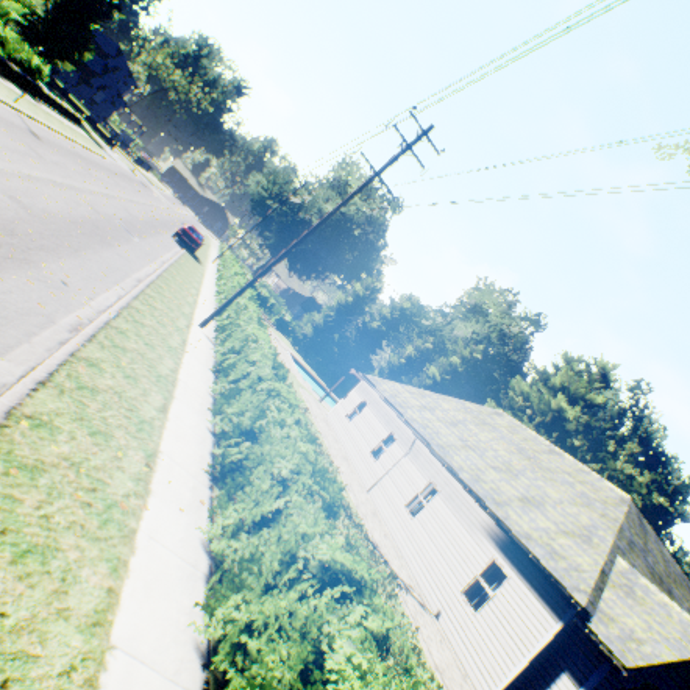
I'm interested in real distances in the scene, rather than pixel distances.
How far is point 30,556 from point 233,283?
27.6 metres

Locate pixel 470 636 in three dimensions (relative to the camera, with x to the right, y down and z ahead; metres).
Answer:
(3.58, 8.16, 13.92)

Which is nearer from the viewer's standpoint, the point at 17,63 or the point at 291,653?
the point at 291,653

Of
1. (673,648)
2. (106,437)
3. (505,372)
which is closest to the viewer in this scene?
(106,437)

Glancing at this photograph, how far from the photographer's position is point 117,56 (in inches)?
3142

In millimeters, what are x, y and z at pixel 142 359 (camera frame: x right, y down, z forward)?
(-4222, 302, 11171)

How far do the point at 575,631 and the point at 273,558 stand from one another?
35.6ft

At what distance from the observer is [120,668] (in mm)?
4564

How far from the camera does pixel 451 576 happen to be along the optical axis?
51.9ft

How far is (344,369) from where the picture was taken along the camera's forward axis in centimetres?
5534

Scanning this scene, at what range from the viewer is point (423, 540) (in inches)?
701

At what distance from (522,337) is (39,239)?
72.3 m

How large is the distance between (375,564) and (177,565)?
8576 mm

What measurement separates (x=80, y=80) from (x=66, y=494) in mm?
82128

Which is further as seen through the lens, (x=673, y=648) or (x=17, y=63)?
(x=17, y=63)

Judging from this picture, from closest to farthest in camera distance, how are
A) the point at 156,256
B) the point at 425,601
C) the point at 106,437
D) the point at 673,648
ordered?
the point at 106,437 < the point at 673,648 < the point at 425,601 < the point at 156,256

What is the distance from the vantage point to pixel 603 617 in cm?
1221

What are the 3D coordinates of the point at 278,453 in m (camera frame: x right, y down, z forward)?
(-0.99, 1.68, 7.99)

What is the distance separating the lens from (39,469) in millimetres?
5740

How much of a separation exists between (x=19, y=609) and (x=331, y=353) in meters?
52.0

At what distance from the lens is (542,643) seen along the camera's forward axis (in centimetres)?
1234

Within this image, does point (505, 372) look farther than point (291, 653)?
Yes

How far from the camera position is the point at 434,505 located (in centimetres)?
1877
